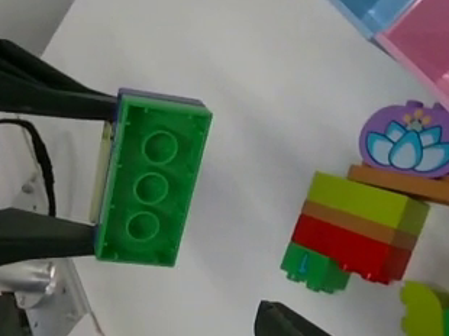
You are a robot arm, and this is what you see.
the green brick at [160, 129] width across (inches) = 1.3
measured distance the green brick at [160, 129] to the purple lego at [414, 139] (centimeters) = 18.7
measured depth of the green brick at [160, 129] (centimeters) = 20.1
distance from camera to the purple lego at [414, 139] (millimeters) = 317
